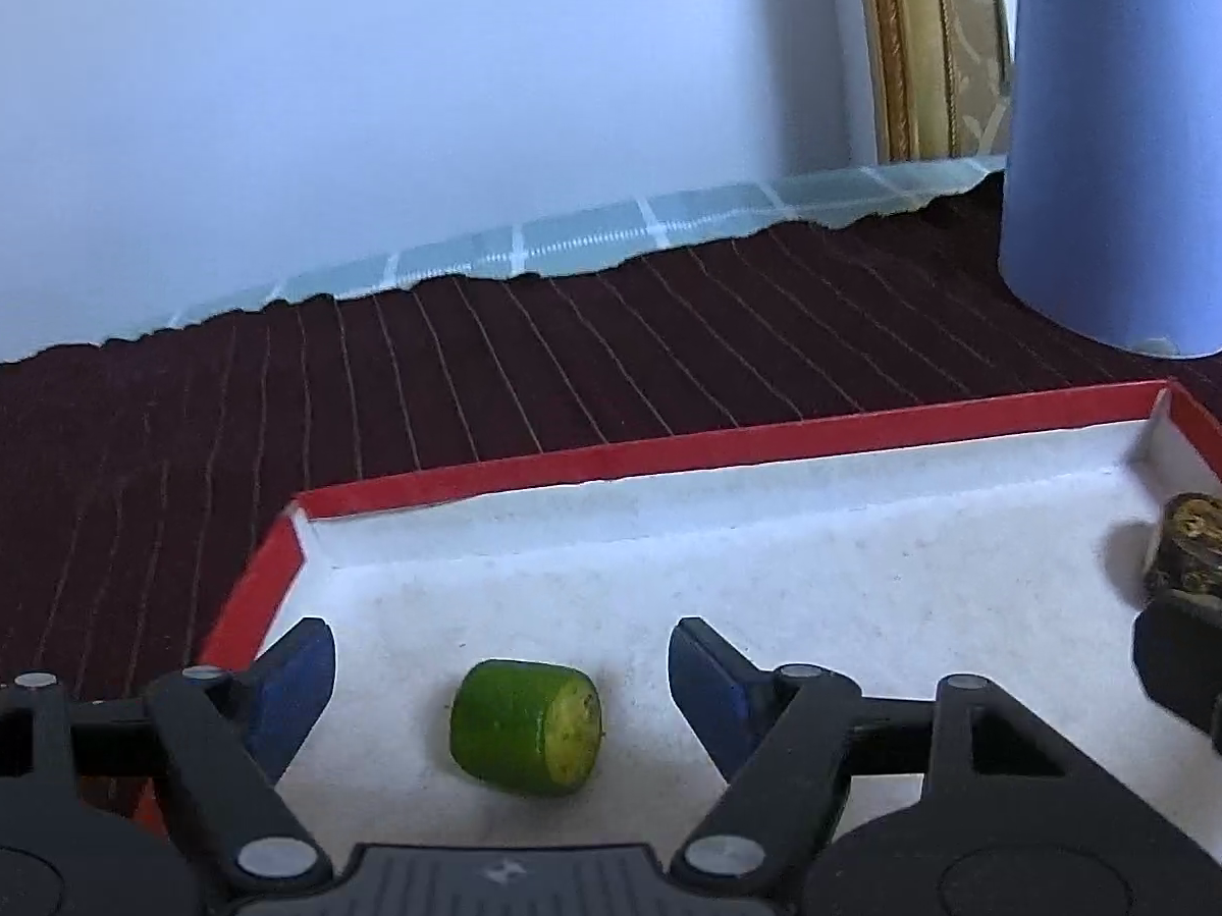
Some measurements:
Question: open gripper how much for the green fruit seen at (524,725)? No need to be exact. Tell me briefly.
Answer: Probably around 0.04 m.

Question: Compute the norm of the vector from the shallow red-rimmed white box seen at (898,551) to the dark striped cloth seen at (83,500). No need to be exact. Tell me briefly.
Answer: Close to 0.37 m.

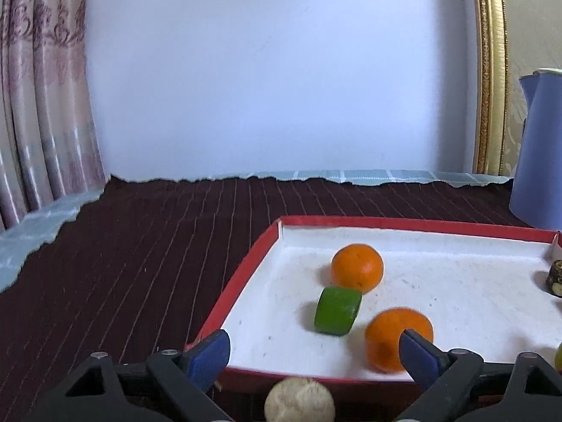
Question: Compute the norm of the vector from the green fruit seen at (338,304) to the orange seen at (383,332). No need to be exact. Tell me briefly.
Answer: Close to 0.04 m.

